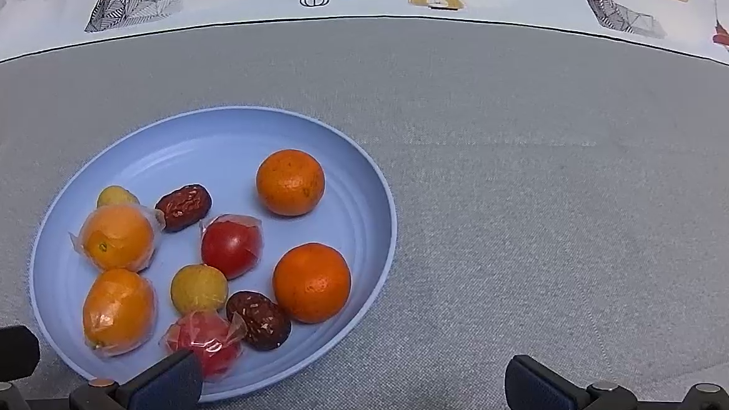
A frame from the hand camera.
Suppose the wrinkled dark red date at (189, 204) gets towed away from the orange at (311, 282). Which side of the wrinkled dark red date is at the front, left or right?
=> left
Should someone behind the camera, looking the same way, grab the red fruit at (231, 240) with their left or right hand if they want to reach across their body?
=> right
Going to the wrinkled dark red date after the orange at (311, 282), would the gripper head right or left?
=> left
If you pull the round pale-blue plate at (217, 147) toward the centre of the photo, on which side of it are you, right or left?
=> right
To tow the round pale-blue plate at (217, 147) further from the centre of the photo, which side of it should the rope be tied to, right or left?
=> left
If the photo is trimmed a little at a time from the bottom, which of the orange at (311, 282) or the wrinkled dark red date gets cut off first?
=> the orange
